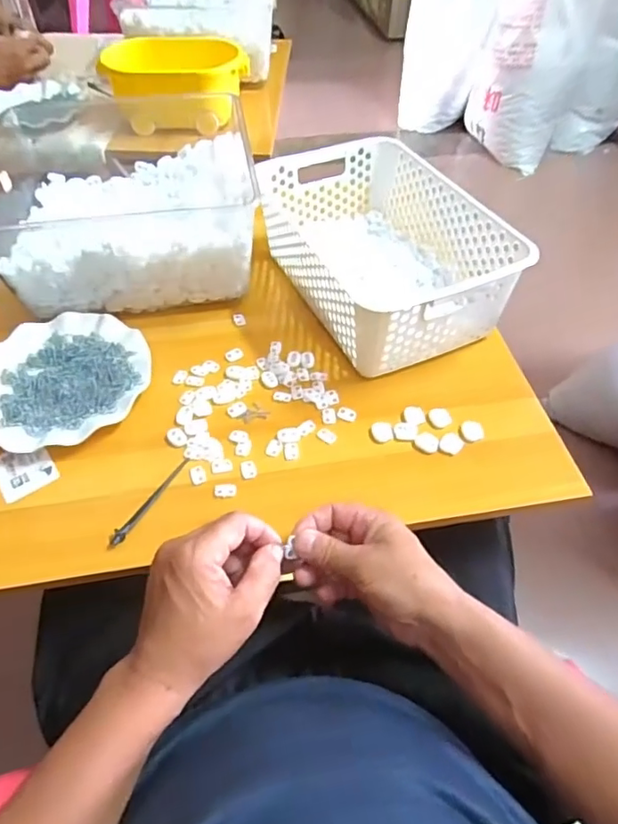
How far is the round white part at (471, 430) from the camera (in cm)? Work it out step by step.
Endpoints: (459, 431), (484, 431)
Real span ≈ 2.5 cm
Apparent span = 484 − 459 = 25 px
Focal length ≈ 540 px
Distance = focal length × real span / apparent span = 540 × 2.5 / 25 = 54.0 cm
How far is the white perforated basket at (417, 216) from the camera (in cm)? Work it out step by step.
Endpoints: (322, 148), (467, 345)
Real span ≈ 29.1 cm
Apparent span = √((467 − 322)² + (345 − 148)²) = 245 px
Distance = focal length × real span / apparent span = 540 × 29.1 / 245 = 64.1 cm
